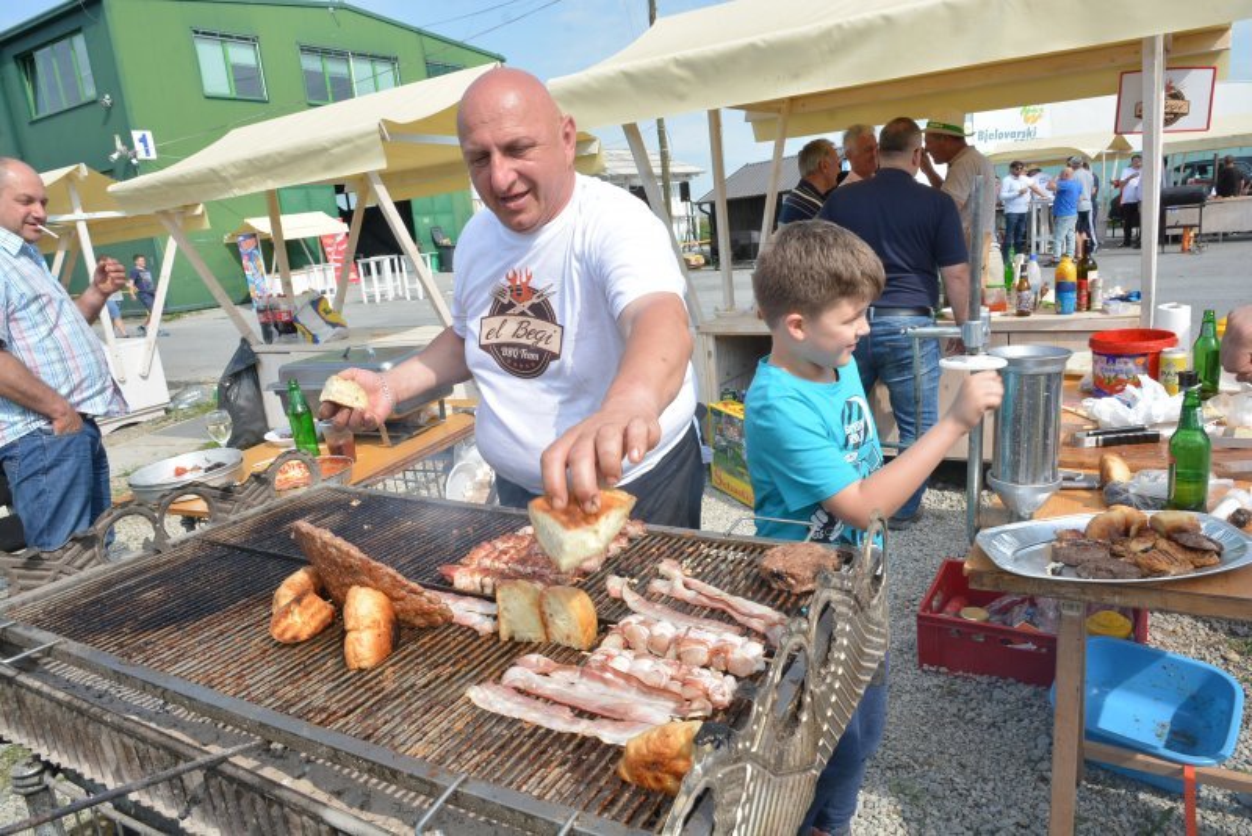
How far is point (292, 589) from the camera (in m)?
2.134
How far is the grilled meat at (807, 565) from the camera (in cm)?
195.9
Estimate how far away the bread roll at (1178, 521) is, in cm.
205.5
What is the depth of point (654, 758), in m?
1.288
